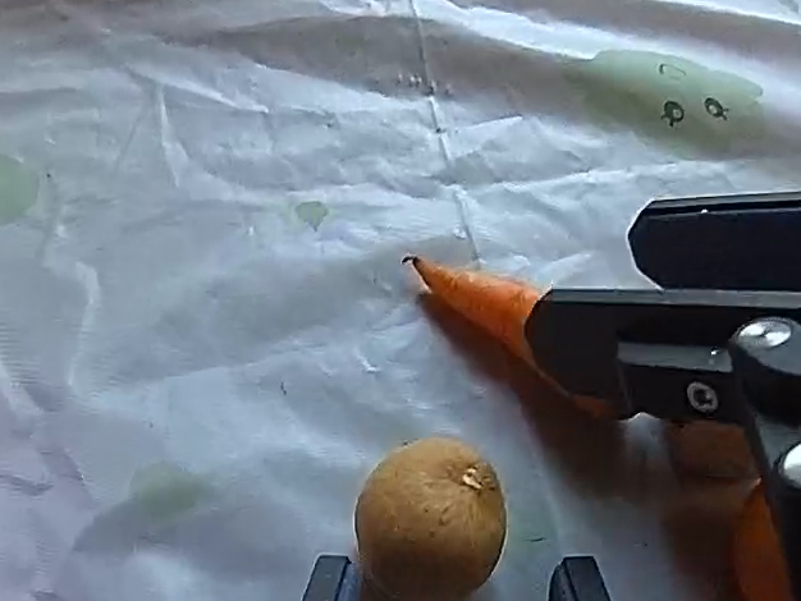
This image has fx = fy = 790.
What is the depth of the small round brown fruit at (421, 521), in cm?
12.7
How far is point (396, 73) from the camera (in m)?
0.205
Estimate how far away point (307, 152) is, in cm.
18.6
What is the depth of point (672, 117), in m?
0.217
